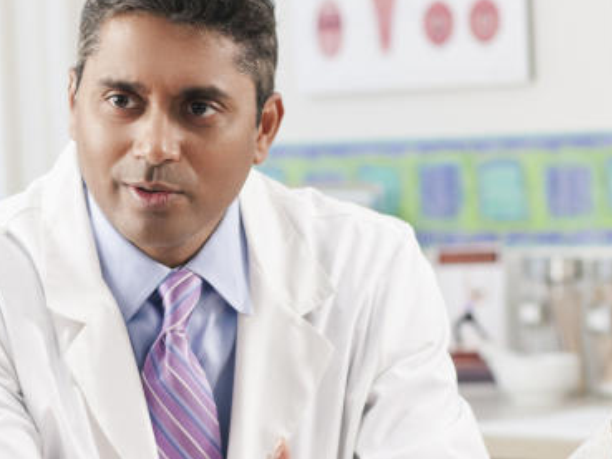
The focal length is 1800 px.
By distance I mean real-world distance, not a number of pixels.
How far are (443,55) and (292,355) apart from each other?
173cm

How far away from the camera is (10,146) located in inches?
154

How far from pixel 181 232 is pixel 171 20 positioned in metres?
0.25

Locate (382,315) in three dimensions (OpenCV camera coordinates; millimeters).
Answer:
(97, 110, 2297)

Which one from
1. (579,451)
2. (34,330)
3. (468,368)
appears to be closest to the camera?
(579,451)

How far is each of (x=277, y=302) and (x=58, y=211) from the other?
0.30 meters

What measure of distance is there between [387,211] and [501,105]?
1.10 feet

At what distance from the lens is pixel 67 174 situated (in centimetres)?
227

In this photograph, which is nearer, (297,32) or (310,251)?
(310,251)

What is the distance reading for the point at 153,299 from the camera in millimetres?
2187

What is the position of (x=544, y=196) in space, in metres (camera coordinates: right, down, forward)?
(0.49, -0.07, 3.74)

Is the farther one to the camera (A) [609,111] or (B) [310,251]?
(A) [609,111]

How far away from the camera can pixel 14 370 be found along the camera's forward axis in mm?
2120

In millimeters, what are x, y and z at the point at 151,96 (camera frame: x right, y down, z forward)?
(-183, -157, 2138)

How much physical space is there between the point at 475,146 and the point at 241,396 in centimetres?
175

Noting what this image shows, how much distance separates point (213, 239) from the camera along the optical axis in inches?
87.7

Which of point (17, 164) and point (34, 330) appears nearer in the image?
point (34, 330)

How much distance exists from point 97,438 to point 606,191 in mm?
1824

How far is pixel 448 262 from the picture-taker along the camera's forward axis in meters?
3.70

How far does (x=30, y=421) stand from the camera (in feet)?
6.86

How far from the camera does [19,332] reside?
6.99ft

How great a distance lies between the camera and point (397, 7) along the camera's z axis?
12.7 ft

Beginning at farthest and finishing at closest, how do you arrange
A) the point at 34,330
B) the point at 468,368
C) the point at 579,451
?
the point at 468,368
the point at 34,330
the point at 579,451
